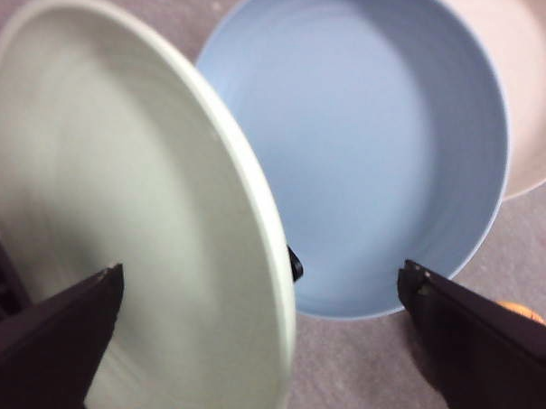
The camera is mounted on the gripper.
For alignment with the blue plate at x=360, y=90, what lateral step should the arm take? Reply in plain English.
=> The side-to-side move that centers the gripper on the blue plate at x=360, y=90 is 5.5 cm right.
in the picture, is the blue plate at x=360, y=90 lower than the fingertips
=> No.
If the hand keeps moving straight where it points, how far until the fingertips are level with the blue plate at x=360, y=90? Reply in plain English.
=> The fingertips would draw even with the blue plate at x=360, y=90 after a forward move of 12.7 cm.
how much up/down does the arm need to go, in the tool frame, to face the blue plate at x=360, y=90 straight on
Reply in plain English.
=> Viewed through the wrist-mounted camera, the blue plate at x=360, y=90 is displaced vertically from the gripper's boresight by 4.4 cm up.
